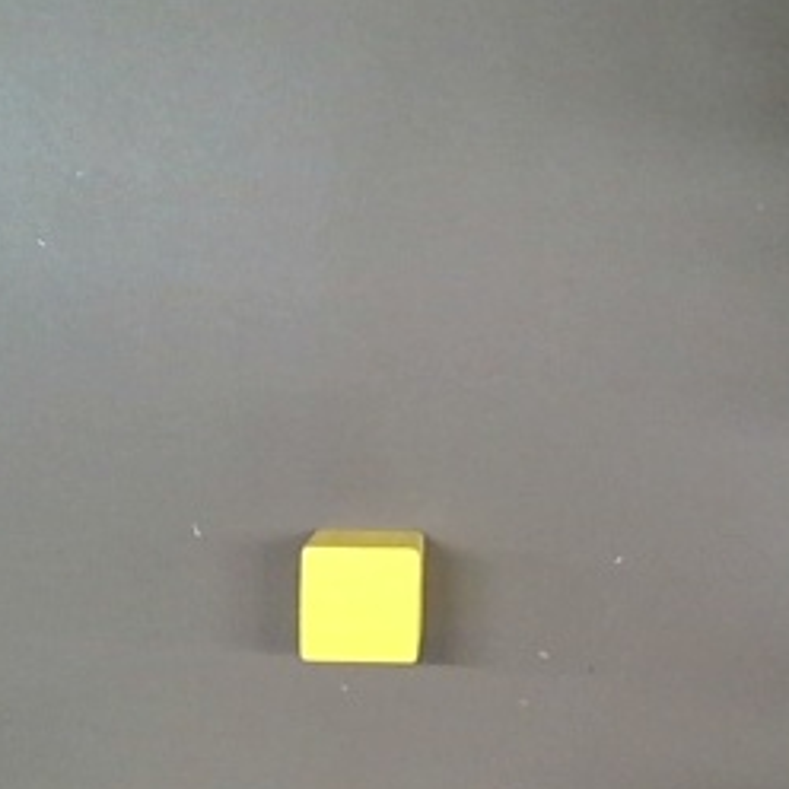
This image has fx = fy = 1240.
Q: How wide is the yellow block located at (x=364, y=593) from the gripper's point of view?
A: 5.3 cm
Q: I'd like the distance from the camera to the yellow block located at (x=364, y=593).
A: 51.7 cm
